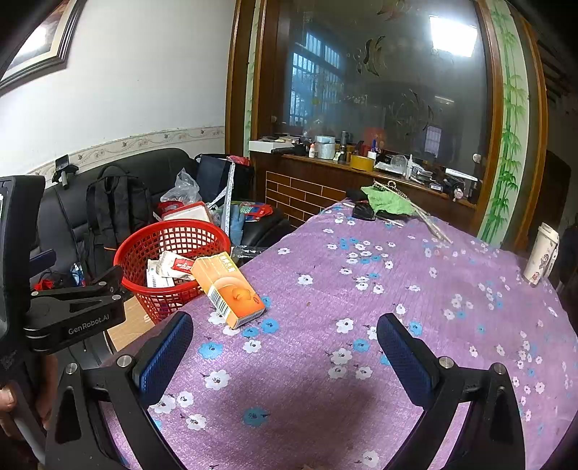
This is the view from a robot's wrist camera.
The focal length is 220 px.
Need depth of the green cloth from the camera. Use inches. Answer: 23.0
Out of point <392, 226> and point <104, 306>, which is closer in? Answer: point <104, 306>
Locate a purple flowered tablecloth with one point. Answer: <361, 307>
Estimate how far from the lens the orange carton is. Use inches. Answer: 10.6
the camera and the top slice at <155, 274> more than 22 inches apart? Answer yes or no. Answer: Not found.
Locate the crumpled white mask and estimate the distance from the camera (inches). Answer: Crumpled white mask not found.
